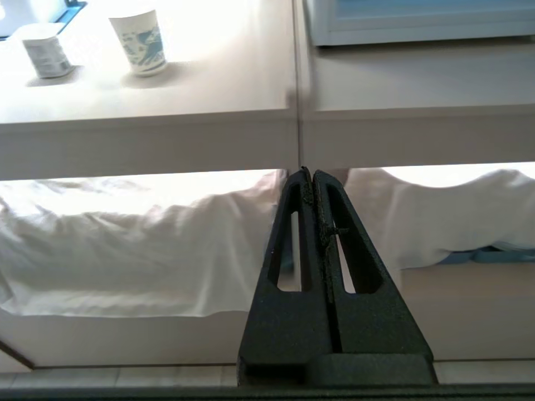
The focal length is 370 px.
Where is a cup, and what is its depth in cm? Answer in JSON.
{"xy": [135, 27], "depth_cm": 47.8}
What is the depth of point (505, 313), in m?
0.85
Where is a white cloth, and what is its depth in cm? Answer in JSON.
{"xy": [137, 245], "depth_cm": 79.4}
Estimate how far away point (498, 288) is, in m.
0.81
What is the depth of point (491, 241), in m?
0.79
